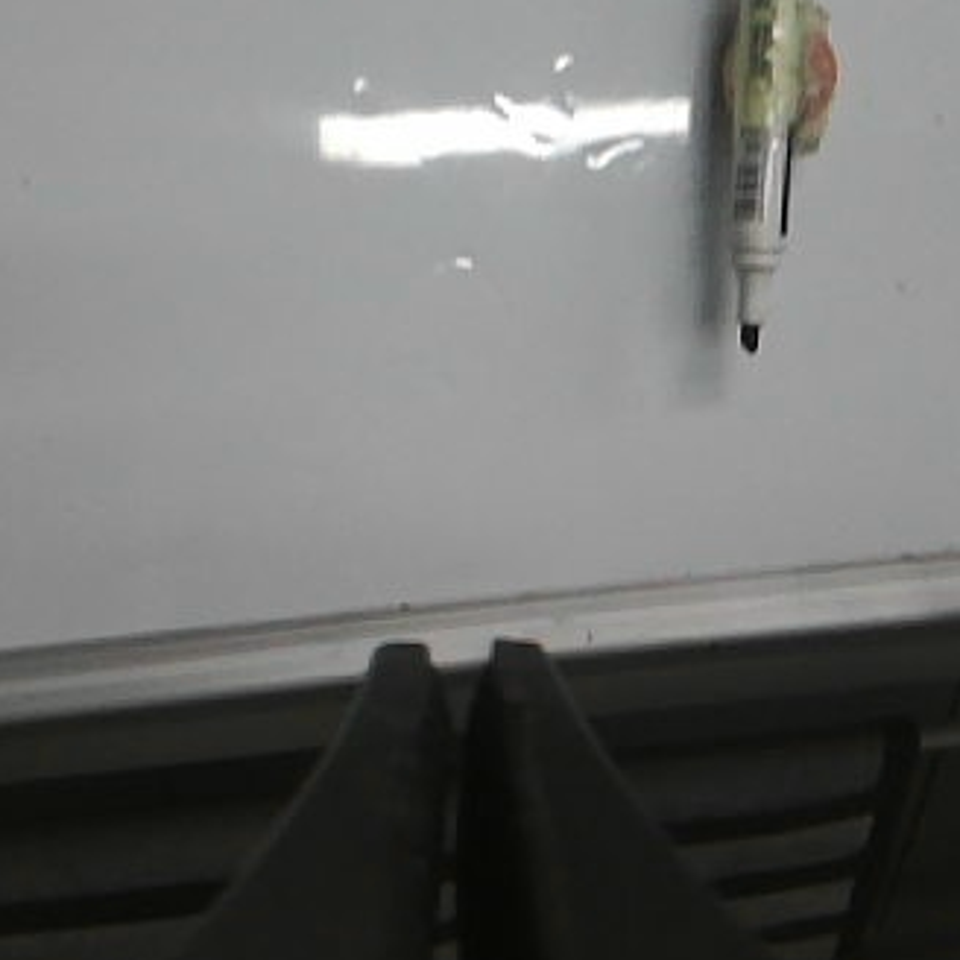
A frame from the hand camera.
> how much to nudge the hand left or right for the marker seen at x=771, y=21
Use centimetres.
Right: 8.0 centimetres.
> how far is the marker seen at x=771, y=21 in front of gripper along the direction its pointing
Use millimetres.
256 millimetres.
